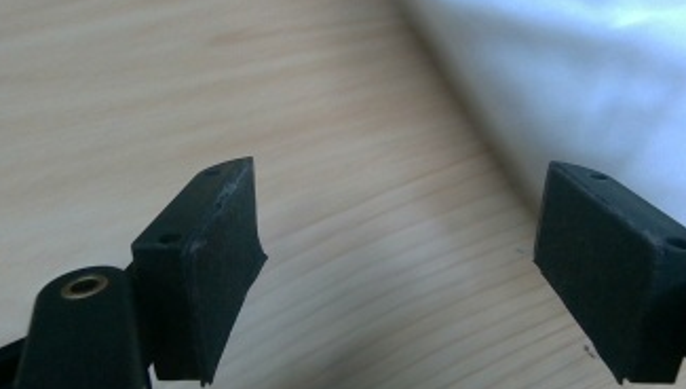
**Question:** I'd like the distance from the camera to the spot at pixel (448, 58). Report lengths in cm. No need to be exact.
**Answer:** Looks like 20 cm.

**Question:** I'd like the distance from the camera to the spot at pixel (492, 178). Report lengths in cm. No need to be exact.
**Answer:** Looks like 18 cm.

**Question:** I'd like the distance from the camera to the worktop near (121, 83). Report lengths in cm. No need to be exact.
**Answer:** Looks like 20 cm.

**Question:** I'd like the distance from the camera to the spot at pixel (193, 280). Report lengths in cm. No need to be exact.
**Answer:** Looks like 7 cm.

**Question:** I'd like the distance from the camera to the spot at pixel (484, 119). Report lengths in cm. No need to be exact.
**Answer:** Looks like 19 cm.

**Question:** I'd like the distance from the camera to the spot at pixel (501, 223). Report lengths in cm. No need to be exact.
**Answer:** Looks like 17 cm.

